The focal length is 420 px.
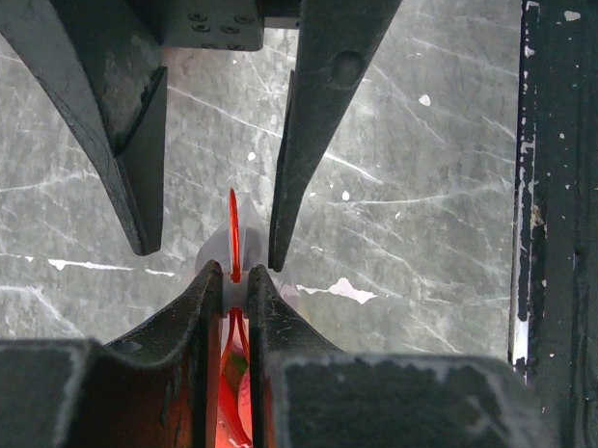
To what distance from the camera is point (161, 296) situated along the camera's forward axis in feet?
1.263

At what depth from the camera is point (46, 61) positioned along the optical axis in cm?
9.3

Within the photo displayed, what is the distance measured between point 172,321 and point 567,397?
0.349 metres

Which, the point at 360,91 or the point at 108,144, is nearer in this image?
the point at 108,144

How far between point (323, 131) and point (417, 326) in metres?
0.278

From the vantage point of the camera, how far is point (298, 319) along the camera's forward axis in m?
0.094

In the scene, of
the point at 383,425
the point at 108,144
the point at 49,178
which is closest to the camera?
the point at 383,425

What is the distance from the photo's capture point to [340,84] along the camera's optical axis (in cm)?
10.0

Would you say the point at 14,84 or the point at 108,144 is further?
the point at 14,84

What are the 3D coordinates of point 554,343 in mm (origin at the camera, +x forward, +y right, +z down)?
(337, 194, 91)

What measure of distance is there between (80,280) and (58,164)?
0.420ft

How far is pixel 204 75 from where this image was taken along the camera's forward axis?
405mm

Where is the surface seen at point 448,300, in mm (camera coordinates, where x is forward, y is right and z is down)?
(351, 120, 62)

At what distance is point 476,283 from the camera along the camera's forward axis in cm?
35.0

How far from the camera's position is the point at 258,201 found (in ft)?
1.258

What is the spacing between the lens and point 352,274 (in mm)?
364

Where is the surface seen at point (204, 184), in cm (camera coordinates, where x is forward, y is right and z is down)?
(39.2, -9.0, -3.8)

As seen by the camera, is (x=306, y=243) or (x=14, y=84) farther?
(x=14, y=84)

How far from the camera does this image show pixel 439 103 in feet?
1.217

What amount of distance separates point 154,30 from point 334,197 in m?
0.253

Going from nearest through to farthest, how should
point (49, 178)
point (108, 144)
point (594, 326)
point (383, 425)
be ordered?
point (383, 425) → point (108, 144) → point (594, 326) → point (49, 178)

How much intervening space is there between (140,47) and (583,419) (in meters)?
0.383

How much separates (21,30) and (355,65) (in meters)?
0.076
